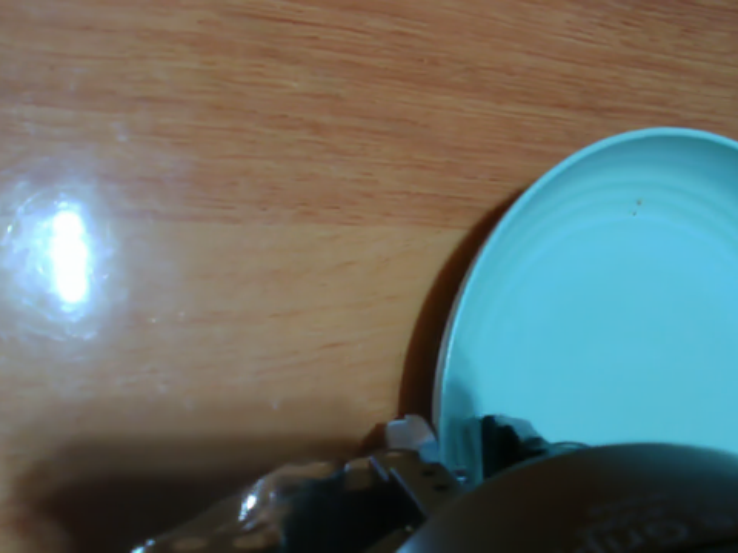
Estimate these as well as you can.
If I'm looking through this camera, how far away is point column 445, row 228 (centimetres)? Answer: 23.5 cm from the camera.
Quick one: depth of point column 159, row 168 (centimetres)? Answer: The camera is 19.9 cm from point column 159, row 168.
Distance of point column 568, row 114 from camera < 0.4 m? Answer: yes
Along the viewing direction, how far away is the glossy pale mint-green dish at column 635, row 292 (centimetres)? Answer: Maybe 24.0 cm.
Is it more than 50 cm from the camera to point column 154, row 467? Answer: no
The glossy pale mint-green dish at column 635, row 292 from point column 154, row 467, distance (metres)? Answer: roughly 0.164 m
